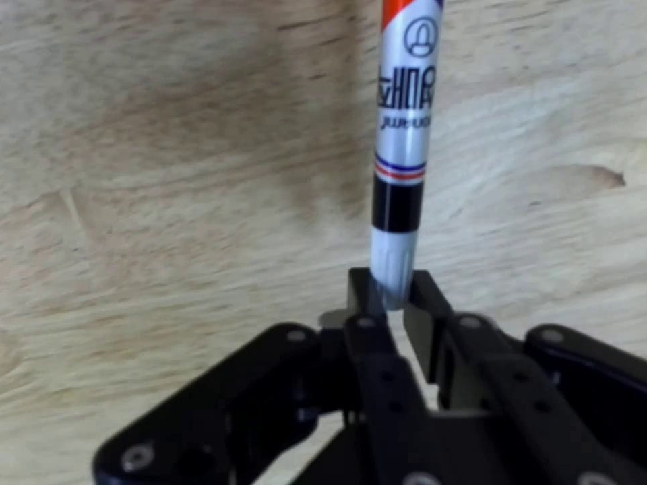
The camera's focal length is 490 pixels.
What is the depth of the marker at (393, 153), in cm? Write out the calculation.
True size: about 1.4 cm
Edges: (375, 152), (427, 155)
Apparent size = sqrt((427 - 375)^2 + (155 - 152)^2) = 52 px
Depth = focal length * true size / apparent size = 490 * 1.4 / 52 = 13.2 cm
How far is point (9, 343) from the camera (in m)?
0.229
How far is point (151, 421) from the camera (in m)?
0.092
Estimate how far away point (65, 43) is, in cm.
17.3
